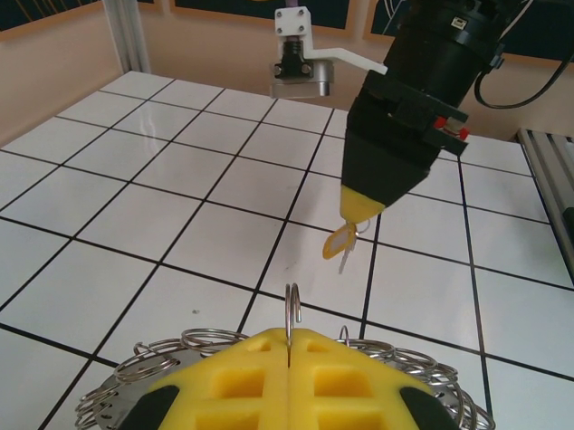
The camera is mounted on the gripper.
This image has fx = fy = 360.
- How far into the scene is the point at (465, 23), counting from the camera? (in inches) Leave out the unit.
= 7.7
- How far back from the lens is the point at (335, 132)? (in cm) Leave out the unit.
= 55.2
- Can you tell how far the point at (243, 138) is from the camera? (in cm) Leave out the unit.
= 52.2
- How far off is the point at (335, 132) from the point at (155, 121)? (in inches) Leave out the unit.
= 10.9
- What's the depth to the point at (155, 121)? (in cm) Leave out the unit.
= 54.4
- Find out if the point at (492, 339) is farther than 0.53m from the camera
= no
